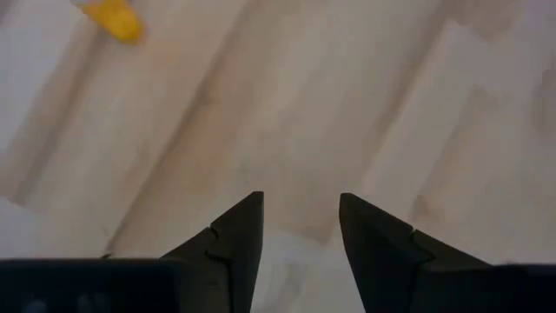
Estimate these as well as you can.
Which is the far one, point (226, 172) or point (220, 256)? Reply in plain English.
Point (226, 172) is further.
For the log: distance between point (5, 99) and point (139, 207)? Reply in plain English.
My estimate is 11.8 centimeters.
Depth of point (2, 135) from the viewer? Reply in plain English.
About 19.4 centimeters.
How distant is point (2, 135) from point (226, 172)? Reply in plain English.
Roughly 15.7 centimeters.
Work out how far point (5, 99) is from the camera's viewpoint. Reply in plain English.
About 19.5 centimeters.
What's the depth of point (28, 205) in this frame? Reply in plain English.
Somewhere near 19.6 centimeters.
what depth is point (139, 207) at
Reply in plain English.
20.6 centimeters.
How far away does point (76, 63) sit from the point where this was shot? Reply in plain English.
It's 20.1 centimeters away.
